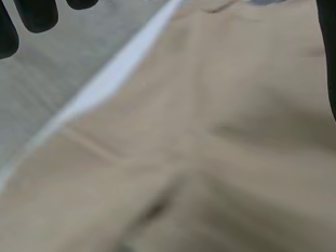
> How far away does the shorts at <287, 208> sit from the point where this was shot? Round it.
approx. 26 cm
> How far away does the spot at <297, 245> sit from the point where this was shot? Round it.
approx. 24 cm
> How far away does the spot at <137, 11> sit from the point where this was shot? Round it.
approx. 80 cm
